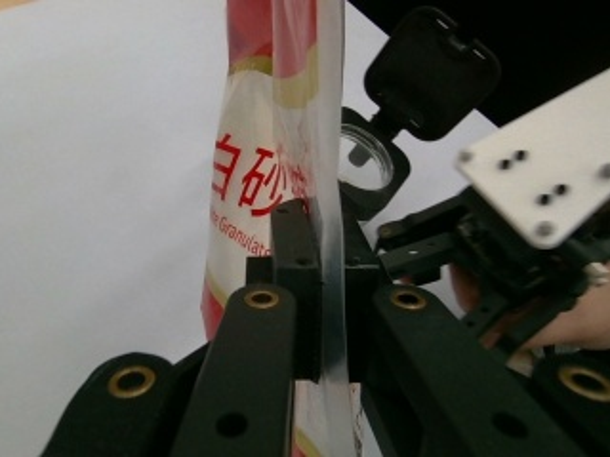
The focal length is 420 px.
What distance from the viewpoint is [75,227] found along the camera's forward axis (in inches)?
10.39

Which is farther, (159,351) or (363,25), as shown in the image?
(363,25)

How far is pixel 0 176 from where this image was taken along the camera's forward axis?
10.15 inches

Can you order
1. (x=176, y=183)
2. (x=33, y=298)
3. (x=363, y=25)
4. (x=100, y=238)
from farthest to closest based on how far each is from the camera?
(x=363, y=25)
(x=176, y=183)
(x=100, y=238)
(x=33, y=298)

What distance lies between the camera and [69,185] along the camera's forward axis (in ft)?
0.904

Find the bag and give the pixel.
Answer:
[267,172]

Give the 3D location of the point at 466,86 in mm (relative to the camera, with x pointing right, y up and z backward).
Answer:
(102, 90, -272)

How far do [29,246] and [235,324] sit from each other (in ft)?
0.794

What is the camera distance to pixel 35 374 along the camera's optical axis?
0.217 m

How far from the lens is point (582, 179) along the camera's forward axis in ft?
0.557

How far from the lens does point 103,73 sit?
0.333 meters

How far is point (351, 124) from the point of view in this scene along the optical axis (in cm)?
30.2

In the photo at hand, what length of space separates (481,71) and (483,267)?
12.7cm

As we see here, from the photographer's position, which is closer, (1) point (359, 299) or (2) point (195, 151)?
(1) point (359, 299)

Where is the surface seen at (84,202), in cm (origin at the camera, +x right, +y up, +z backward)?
(-15.4, 1.8, -27.5)

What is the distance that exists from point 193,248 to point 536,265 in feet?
0.687

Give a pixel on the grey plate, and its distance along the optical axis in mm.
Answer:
[563,158], 175 mm

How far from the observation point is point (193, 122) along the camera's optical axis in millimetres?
348

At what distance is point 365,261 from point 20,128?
0.992 ft
